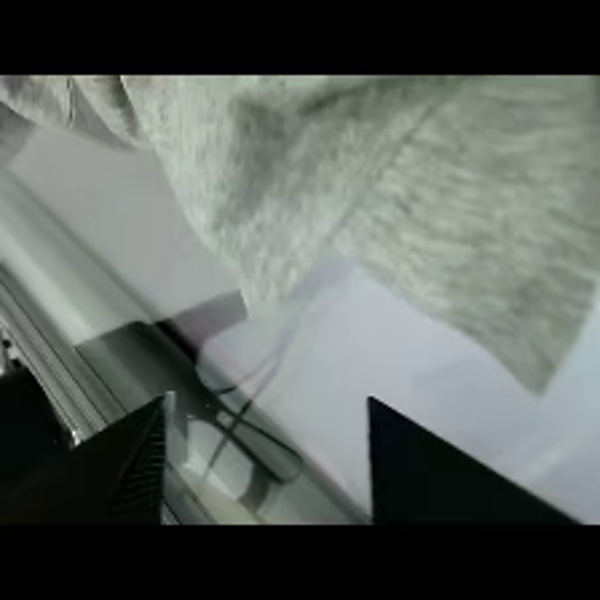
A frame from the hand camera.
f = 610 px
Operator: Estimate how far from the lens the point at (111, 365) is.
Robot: 16.3 inches.
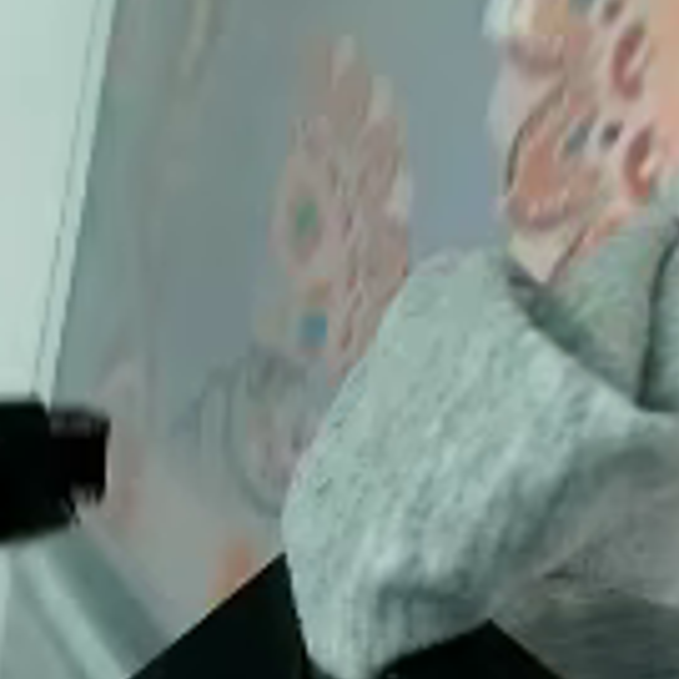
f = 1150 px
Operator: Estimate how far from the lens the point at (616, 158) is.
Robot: 19.0 inches.
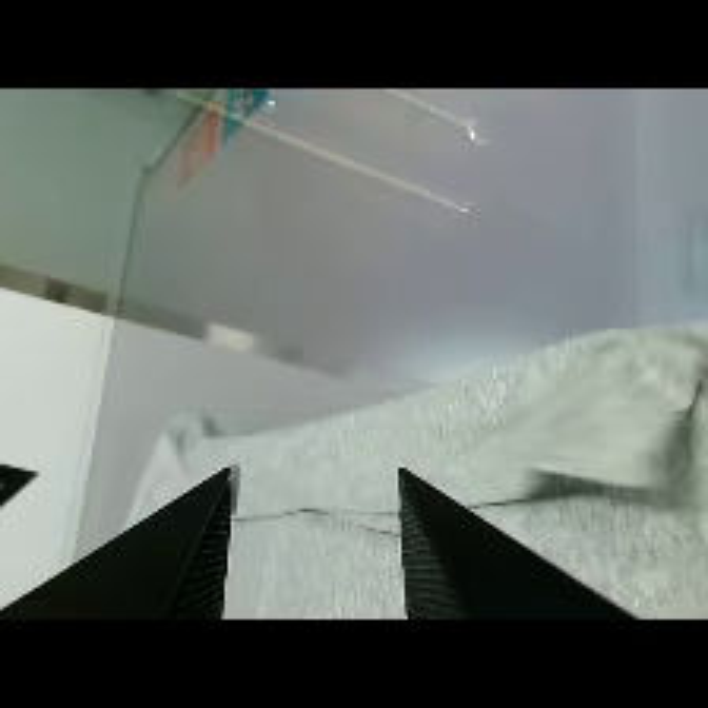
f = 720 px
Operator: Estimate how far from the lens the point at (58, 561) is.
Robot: 47.6 inches.
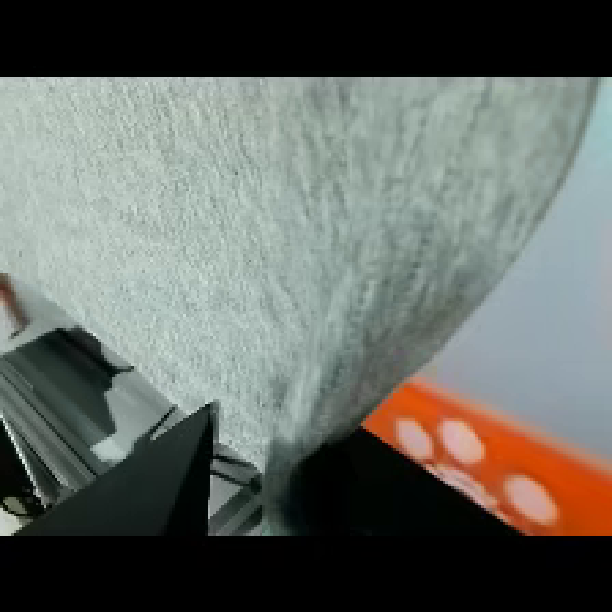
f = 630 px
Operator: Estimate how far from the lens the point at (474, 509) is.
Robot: 5.5 inches.
